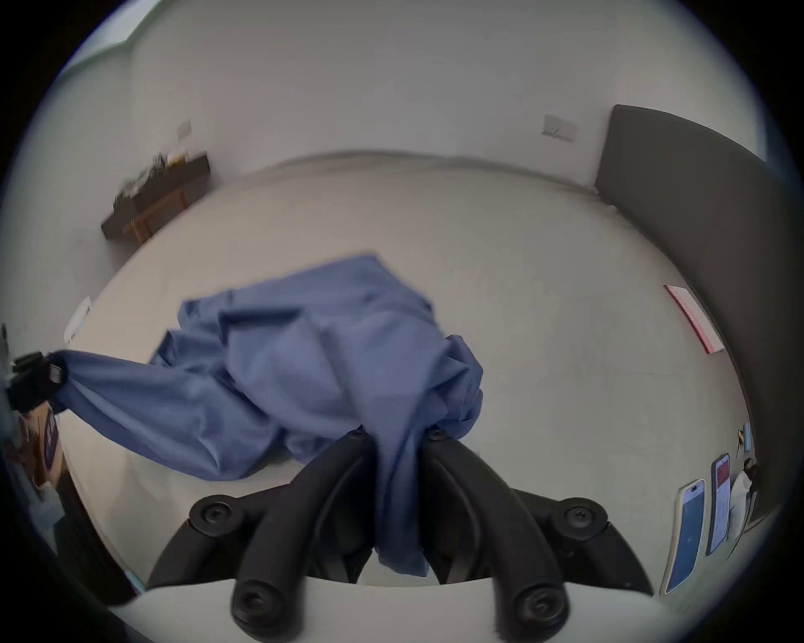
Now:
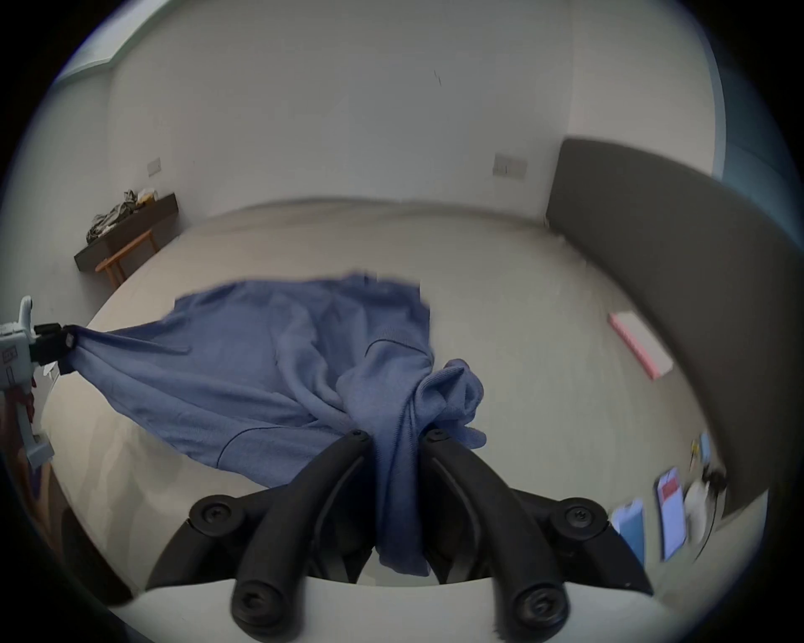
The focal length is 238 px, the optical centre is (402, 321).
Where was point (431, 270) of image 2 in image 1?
[487, 212]
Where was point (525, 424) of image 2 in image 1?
[605, 374]
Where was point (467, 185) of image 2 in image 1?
[514, 144]
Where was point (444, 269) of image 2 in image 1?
[500, 212]
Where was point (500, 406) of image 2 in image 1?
[578, 350]
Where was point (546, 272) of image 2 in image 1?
[603, 231]
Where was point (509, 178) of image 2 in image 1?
[558, 141]
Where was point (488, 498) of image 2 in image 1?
on the gripper
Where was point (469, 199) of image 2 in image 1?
[517, 158]
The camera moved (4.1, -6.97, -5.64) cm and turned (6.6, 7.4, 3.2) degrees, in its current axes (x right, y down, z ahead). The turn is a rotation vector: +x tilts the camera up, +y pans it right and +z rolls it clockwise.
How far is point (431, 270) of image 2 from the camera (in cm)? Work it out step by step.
Match in image 1: (487, 212)
Lens distortion: too large to triangulate
Depth by eye ≈ 57.7 cm
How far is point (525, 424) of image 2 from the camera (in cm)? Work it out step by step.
Match in image 1: (605, 374)
Lens distortion: too large to triangulate
Depth by eye ≈ 28.5 cm
